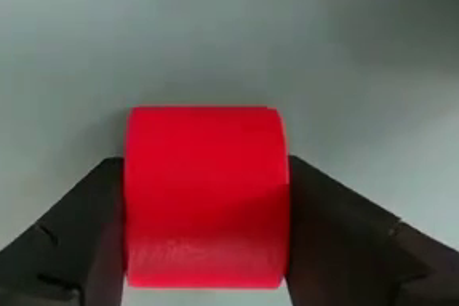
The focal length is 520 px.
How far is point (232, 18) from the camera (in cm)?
9.8
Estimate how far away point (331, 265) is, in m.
0.077
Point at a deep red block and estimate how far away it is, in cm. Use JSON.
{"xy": [205, 183], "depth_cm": 8.8}
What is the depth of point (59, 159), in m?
0.108
